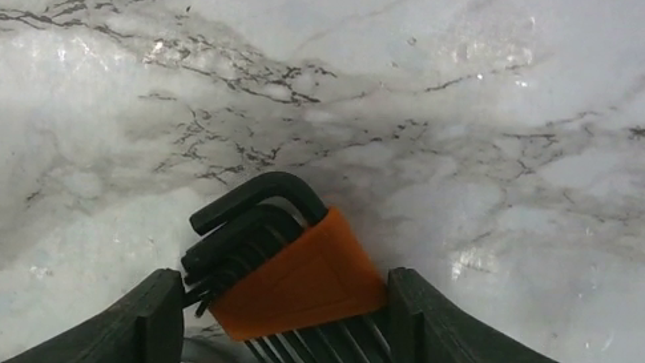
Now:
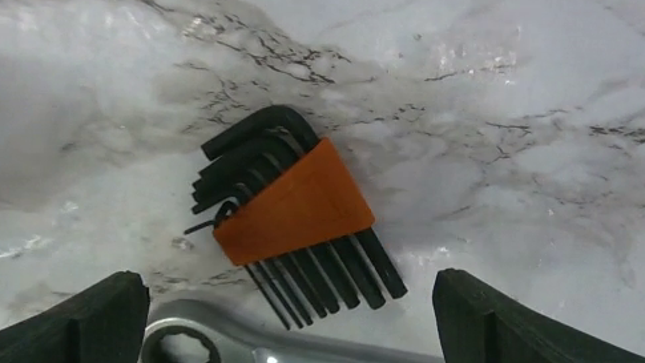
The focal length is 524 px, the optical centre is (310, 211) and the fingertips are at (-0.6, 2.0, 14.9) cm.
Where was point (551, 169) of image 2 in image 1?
[585, 182]
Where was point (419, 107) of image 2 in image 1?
[421, 122]
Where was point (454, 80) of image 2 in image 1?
[459, 87]
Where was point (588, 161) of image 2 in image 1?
[630, 170]
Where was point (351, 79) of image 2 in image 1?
[339, 96]
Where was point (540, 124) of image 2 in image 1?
[568, 130]
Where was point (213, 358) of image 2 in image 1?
out of view
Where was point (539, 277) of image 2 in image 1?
[580, 308]
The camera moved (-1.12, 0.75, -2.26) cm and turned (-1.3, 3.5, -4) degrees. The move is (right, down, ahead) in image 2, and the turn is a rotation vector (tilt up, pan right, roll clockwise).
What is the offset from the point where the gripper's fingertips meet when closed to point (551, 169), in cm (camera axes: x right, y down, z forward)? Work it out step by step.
Match in image 1: (585, 182)
Lens distortion: small
With the camera's turn undone = (585, 182) rotated by (1.3, -3.5, 4) degrees = (547, 189)
Parallax in y = 189 − 169 = 20 px
Pixels from centre = 189 − 211 = -22 px
Depth = (focal length × move down − pixels from centre × move ahead) / parallax = (524 × 0.75 − (-22) × (-2.26)) / 20 = (393 − 49.72) / 20 = 343.28 / 20 = 17.2 cm
Right of the camera = (x − centre x) × depth / focal length = (551 − 310) × 17.2 / 524 = 7.9 cm
Down from the camera = (y − centre y) × depth / focal length = (169 − 211) × 17.2 / 524 = -1.4 cm
Offset = (right, down, depth) − fingertips = (7.9, -1.4, 17.2) − (-0.6, 2.0, 14.9) = (8.5, -3.4, 2.3) cm
Would the fingertips close on that exact spot? no
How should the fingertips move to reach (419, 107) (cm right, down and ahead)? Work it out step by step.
Match in image 1: (421, 122)
Lens distortion: small
With the camera's turn undone = (421, 122) rotated by (1.3, -3.5, 4) degrees = (395, 118)
Parallax in x = 395 − 419 = -24 px
Pixels from centre = 395 − 310 = 85 px
Depth = (focal length × move right − pixels from centre × move ahead) / parallax = (524 × (-1.12) − 85 × (-2.26)) / (-24) = (-586.88 − (-192.1)) / (-24) = -394.78 / (-24) = 16.4 cm
Right of the camera = (x − centre x) × depth / focal length = (419 − 310) × 16.4 / 524 = 3.4 cm
Down from the camera = (y − centre y) × depth / focal length = (107 − 211) × 16.4 / 524 = -3.3 cm
Offset = (right, down, depth) − fingertips = (3.4, -3.3, 16.4) − (-0.6, 2.0, 14.9) = (4.0, -5.3, 1.5) cm
Would the fingertips close on that exact spot? no
